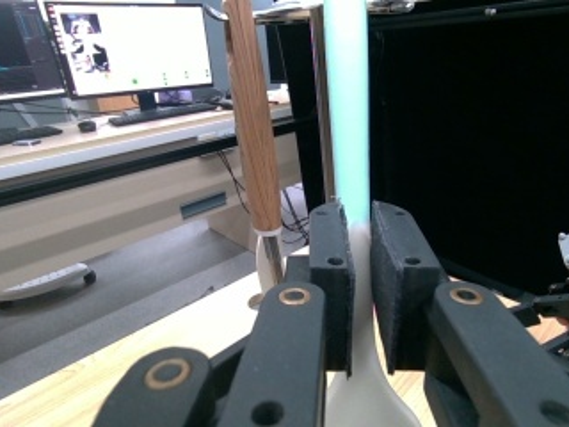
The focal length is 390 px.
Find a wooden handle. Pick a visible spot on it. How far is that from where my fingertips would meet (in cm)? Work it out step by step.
Where the fingertips would meet: pixel (349, 239), depth ≈ 11.4 cm
Wooden handle: pixel (255, 134), depth ≈ 19.0 cm
Forward = object depth - fingertip depth = 19.0 - 11.4 = 7.6 cm
Right of the fingertips ≈ -4.0 cm
Down from the fingertips ≈ -4.6 cm
Straight-line distance = √(forward² + right² + down²) = √(7.6² + (-4.0)² + (-4.6)²) = 9.7 cm
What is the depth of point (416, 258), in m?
0.079
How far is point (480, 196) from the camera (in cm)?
129.0
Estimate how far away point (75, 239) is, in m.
1.339
